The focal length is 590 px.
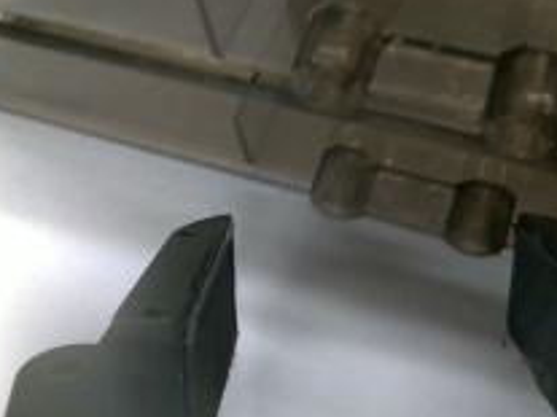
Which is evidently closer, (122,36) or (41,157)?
(122,36)

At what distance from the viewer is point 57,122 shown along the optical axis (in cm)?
13.9

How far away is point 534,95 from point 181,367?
5.4cm

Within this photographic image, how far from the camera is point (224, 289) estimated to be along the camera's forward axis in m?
0.089

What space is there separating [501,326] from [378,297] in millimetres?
24

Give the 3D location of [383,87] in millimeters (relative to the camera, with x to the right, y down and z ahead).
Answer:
(14, -16, 76)

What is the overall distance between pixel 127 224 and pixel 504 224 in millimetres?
79

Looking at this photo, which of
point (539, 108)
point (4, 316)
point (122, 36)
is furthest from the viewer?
point (4, 316)

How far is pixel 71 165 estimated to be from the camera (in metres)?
0.138

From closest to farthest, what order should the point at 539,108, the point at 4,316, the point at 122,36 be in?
the point at 539,108
the point at 122,36
the point at 4,316

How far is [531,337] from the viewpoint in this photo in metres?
0.083

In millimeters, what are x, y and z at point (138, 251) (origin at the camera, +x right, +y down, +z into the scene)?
(-29, 9, 127)

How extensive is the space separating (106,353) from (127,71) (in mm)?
58

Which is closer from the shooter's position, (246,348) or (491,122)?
(491,122)

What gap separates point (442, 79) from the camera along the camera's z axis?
0.241ft

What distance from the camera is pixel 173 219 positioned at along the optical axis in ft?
0.422

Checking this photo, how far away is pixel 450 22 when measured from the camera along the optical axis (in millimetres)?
72

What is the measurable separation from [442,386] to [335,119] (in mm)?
53

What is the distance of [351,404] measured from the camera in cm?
10.7

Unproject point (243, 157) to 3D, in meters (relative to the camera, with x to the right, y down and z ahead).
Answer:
(-0.007, -0.011, 0.123)

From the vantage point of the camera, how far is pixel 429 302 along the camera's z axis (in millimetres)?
113

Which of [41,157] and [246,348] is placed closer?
[246,348]
